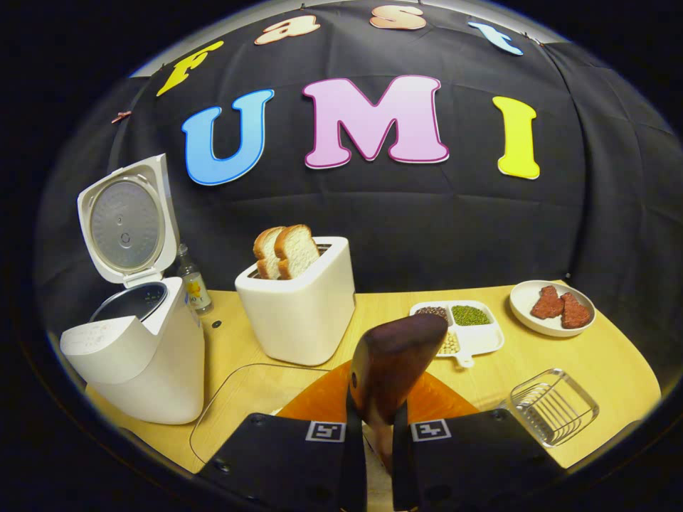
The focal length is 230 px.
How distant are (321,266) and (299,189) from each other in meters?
0.317

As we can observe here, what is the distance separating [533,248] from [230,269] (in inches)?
37.05

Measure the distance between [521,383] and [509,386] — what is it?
2.0 centimetres

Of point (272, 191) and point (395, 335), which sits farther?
point (272, 191)

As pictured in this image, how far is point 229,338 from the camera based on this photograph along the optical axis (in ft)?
1.297

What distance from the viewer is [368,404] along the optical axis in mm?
73

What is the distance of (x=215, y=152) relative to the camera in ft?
1.673

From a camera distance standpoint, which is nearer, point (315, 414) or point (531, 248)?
point (315, 414)

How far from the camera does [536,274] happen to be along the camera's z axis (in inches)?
21.63

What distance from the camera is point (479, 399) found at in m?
0.191

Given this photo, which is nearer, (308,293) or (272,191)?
(308,293)

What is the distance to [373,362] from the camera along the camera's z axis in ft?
0.216

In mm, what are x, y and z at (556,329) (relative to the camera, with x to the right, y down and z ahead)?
(345, 139, 228)

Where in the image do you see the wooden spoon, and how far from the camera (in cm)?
[388, 367], 6.5 cm

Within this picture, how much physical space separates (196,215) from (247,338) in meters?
0.447

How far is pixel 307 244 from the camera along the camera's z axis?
1.128 feet

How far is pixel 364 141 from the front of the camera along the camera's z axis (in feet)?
1.591

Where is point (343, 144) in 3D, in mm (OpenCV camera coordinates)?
(-5, -308, 495)
